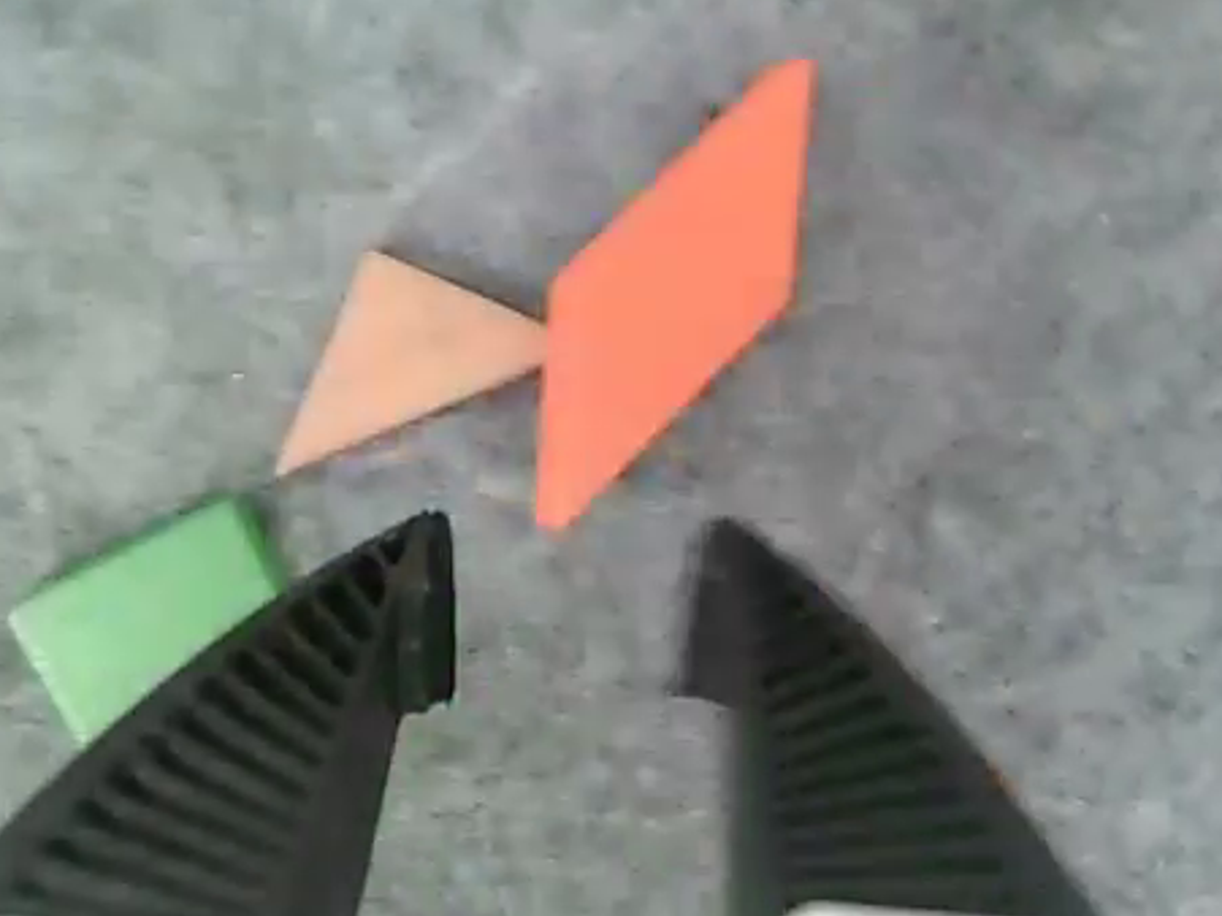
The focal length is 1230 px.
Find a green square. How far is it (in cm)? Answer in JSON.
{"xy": [150, 611], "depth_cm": 17.5}
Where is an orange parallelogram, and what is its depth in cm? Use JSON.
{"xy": [676, 288], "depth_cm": 17.7}
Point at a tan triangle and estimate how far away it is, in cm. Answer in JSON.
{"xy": [405, 367], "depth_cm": 18.1}
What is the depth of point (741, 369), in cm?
18.9
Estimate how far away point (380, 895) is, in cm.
19.5
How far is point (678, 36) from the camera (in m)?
0.180
